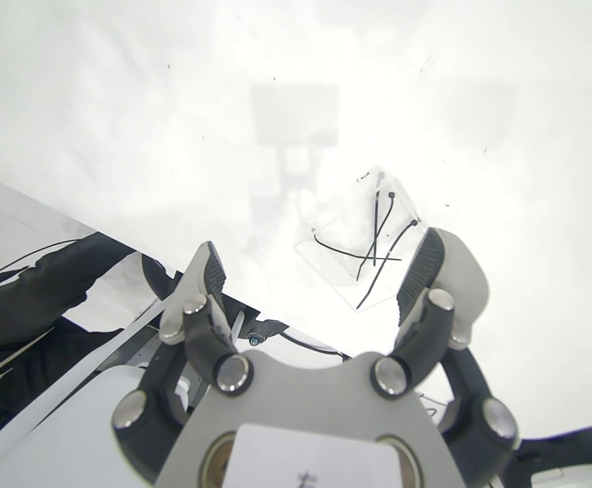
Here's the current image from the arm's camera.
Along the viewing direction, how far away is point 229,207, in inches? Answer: Roughly 7.9 inches from the viewpoint.
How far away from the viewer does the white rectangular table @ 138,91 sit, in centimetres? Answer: Roughly 16.2 centimetres.
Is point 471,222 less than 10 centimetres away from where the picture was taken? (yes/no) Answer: no
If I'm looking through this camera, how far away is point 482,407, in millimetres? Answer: Estimated at 60 millimetres.
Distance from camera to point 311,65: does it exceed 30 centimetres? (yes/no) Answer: no
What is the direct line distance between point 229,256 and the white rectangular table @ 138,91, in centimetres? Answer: I'd say 16.0 centimetres.
